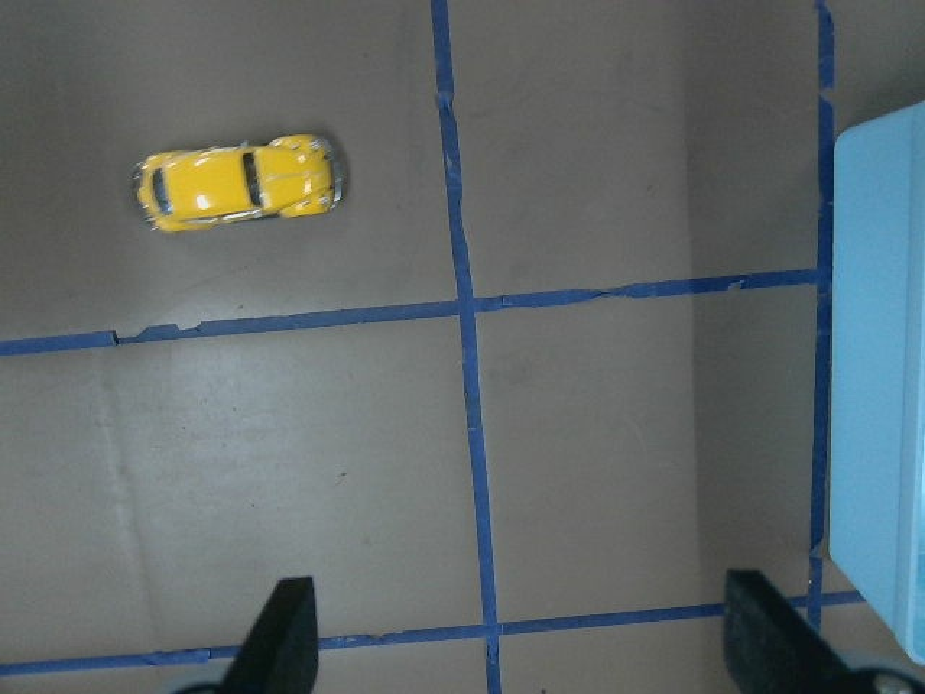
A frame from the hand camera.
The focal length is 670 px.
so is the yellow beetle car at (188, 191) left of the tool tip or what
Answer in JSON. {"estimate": true}
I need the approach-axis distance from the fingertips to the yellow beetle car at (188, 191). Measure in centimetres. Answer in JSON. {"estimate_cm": 25.9}
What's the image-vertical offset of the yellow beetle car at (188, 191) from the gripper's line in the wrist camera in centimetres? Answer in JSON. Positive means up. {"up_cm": 12.3}
